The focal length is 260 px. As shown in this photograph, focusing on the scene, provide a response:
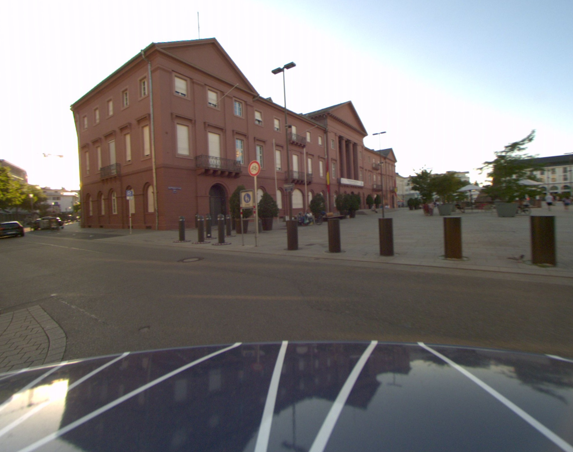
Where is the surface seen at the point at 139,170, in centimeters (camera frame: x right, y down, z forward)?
(-1252, -471, 2215)

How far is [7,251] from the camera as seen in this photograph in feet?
47.1

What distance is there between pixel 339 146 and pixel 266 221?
42.8 m

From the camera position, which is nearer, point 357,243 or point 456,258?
point 456,258

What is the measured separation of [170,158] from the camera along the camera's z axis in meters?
20.6

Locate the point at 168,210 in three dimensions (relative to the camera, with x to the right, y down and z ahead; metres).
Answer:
(-9.23, -1.25, 20.62)

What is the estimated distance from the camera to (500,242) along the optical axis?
9010 millimetres

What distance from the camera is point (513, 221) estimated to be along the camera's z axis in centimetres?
1728

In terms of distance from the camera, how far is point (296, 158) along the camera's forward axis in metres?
36.6

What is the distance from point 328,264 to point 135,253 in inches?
325

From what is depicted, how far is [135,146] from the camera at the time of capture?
22.3 meters

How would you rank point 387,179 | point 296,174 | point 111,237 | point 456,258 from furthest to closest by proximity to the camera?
point 387,179, point 296,174, point 111,237, point 456,258

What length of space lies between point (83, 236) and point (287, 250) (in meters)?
18.8

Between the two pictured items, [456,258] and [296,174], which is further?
[296,174]

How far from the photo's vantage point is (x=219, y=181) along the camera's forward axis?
961 inches

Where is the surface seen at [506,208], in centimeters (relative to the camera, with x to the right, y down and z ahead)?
(1634, -133, 1956)

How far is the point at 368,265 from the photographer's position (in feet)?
22.5

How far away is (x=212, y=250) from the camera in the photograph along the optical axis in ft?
34.0

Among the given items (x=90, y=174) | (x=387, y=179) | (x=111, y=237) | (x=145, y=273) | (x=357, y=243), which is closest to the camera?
(x=145, y=273)

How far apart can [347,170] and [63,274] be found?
53.0 m

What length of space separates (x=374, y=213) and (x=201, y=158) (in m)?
29.3

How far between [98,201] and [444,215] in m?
36.4

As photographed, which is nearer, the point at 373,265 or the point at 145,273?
the point at 373,265
